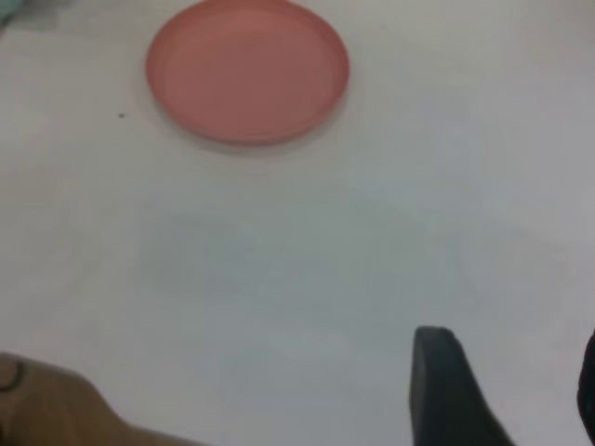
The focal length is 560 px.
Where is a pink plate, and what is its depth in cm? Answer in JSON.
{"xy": [244, 72], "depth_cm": 58.3}
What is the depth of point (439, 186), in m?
0.52
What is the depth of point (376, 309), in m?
0.46
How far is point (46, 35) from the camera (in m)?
0.61
